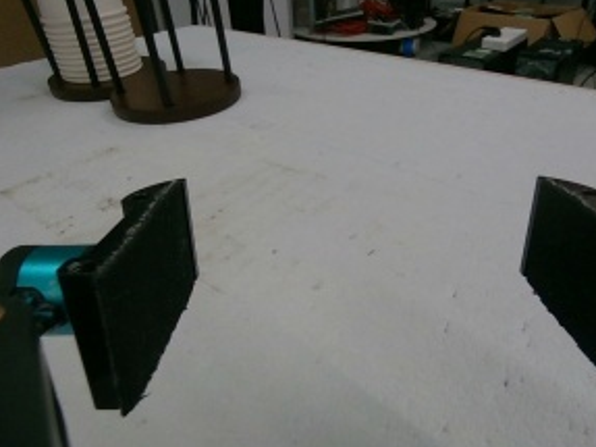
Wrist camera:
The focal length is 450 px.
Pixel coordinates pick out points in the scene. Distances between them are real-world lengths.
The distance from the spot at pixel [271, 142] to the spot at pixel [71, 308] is 251 mm.
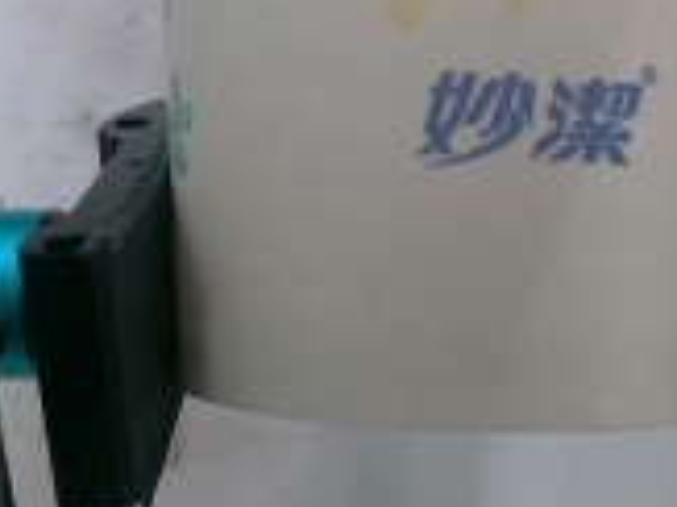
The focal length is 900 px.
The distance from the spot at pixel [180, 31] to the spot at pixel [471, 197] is 26 mm.
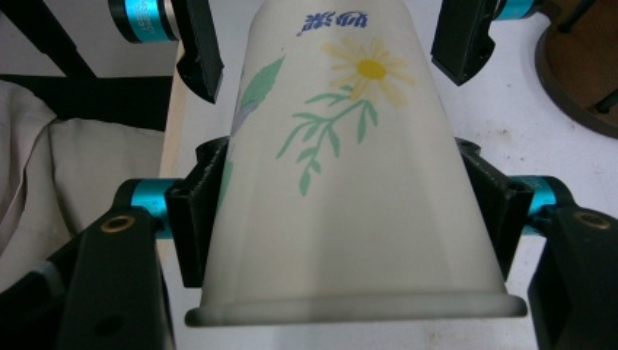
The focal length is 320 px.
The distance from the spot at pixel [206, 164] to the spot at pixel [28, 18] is 517 mm.
